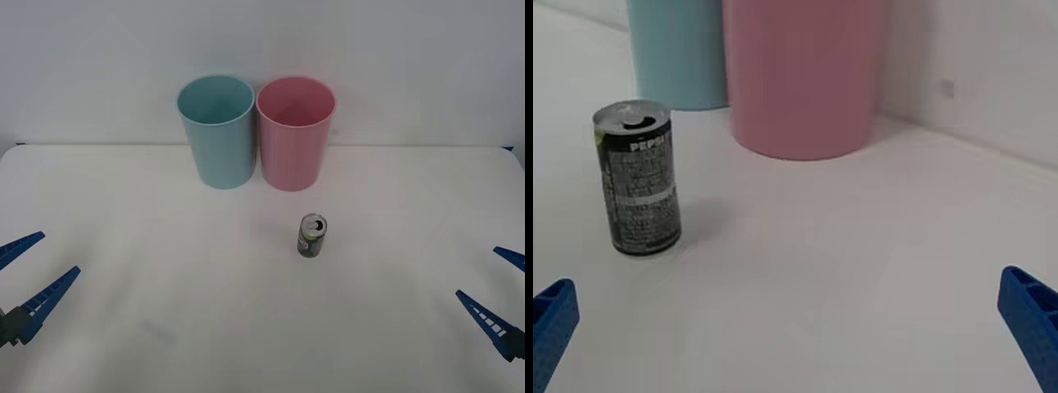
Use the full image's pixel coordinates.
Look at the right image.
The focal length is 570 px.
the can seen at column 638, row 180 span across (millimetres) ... 49
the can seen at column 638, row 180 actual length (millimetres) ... 111
